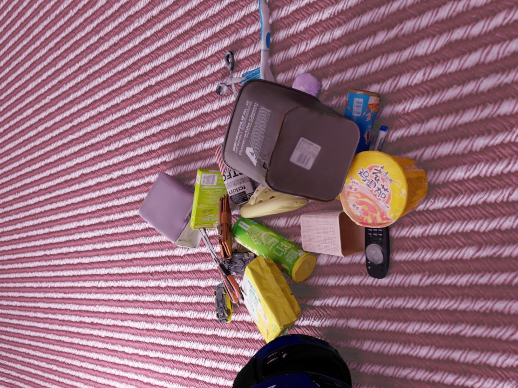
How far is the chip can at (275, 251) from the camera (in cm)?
114.3
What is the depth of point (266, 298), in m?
1.086
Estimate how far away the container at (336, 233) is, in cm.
101.0
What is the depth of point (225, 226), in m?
1.194
